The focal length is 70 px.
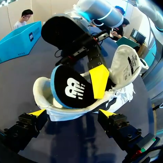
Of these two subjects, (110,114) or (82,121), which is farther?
(82,121)

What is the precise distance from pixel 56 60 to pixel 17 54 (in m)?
0.259

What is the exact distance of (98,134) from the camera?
157 mm

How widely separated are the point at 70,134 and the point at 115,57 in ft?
0.684

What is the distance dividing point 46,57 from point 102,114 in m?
0.324

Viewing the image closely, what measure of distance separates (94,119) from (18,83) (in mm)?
297

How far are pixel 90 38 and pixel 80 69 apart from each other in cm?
17.3

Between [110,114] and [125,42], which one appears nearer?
[110,114]

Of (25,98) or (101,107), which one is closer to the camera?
(101,107)

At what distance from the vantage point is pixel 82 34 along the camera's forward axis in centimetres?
11.0

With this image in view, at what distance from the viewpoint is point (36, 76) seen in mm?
230

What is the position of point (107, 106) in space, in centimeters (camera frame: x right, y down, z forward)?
(6.2, 5.6, 15.2)

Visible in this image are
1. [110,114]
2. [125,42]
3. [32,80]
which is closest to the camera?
[110,114]

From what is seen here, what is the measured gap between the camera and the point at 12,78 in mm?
204

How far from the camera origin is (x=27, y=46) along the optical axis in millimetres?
273

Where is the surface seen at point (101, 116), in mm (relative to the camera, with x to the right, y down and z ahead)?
(31, 52, 98)

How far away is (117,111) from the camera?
0.202 metres

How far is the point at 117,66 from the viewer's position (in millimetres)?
127

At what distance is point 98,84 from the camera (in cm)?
9.1

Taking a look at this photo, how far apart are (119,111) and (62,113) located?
0.192 m

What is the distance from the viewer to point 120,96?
16.2 cm

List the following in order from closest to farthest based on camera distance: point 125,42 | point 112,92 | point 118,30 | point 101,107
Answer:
point 112,92, point 101,107, point 125,42, point 118,30

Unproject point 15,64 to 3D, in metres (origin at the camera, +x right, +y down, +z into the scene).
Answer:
(-0.341, -0.097, 0.251)
